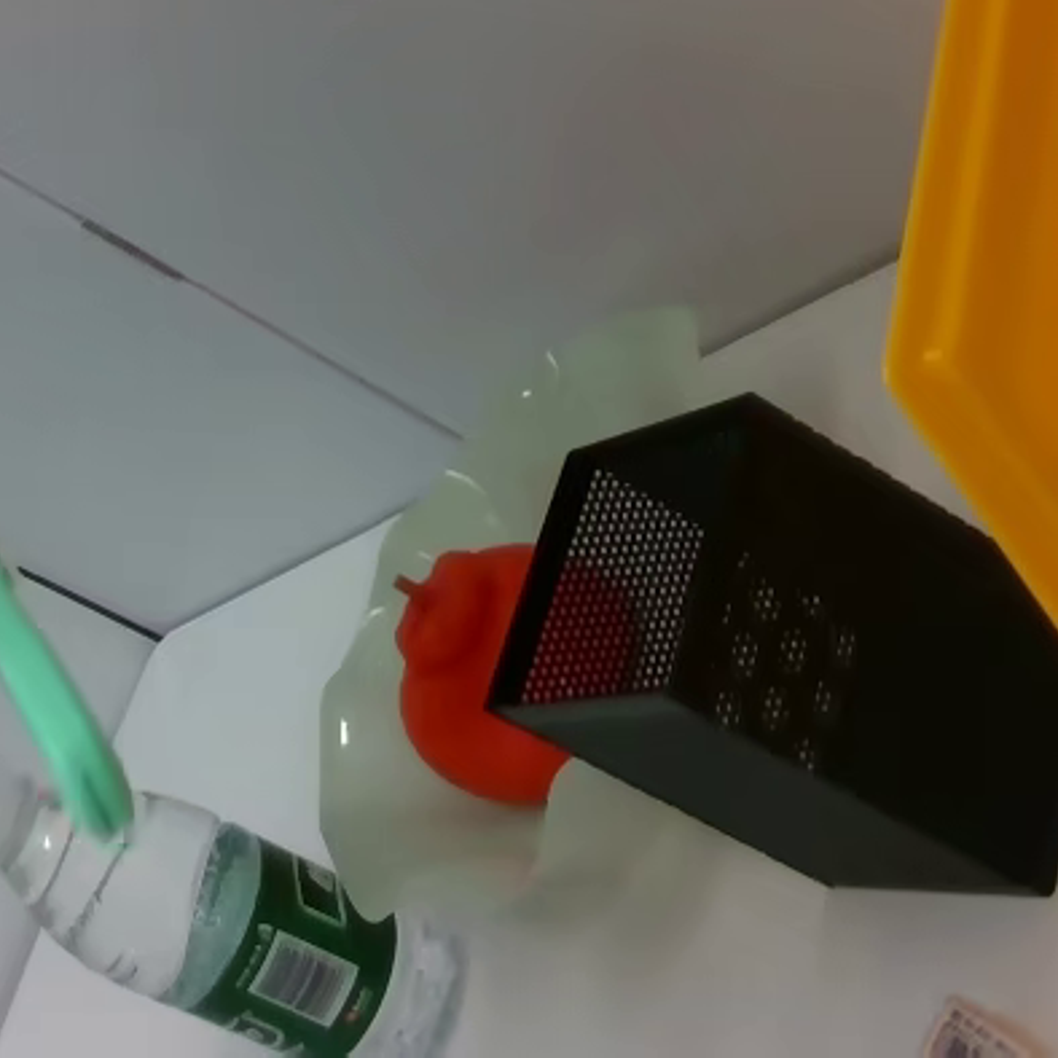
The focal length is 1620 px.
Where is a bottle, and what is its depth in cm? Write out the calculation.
Location: (191, 911)
Edge pixels: (158, 997), (240, 828)
Apparent size = sqrt((240 - 158)^2 + (997 - 828)^2) = 188 px
Actual size ≈ 5.7 cm
Depth = focal length * actual size / apparent size = 1620 * 5.7 / 188 = 49.1 cm
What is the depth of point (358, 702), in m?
0.598
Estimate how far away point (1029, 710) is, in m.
0.367
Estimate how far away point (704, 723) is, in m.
0.332
